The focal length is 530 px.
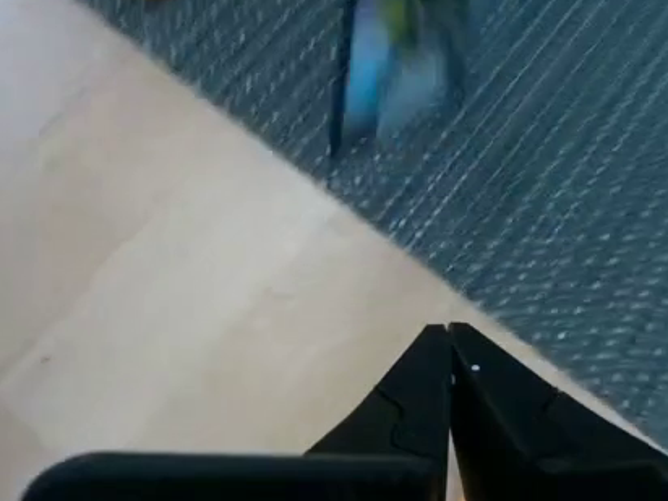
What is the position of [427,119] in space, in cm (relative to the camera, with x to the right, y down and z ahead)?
(3.4, -4.7, 18.8)

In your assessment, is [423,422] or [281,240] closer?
[423,422]

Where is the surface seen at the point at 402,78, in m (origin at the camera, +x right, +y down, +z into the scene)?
(0.025, -0.063, 0.191)

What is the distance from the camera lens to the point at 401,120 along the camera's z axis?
0.617 ft

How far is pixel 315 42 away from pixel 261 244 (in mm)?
77

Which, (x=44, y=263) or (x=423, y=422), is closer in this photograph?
(x=423, y=422)

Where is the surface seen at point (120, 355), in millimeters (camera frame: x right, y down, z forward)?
(-70, 35, 179)

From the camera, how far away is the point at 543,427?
61 mm

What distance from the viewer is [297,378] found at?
0.578 ft

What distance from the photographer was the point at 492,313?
0.18 meters

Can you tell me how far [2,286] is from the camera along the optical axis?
0.18 meters

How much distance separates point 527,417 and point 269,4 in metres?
0.18

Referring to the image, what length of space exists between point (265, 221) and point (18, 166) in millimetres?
88

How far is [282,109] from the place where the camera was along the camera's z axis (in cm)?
19.0

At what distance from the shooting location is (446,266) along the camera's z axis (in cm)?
18.0

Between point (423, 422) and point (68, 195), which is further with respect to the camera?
point (68, 195)

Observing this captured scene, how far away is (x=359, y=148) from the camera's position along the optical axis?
187mm

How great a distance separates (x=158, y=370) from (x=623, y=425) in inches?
6.20

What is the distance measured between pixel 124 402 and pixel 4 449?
0.130ft

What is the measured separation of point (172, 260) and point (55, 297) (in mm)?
40

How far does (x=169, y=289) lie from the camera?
18.3 centimetres
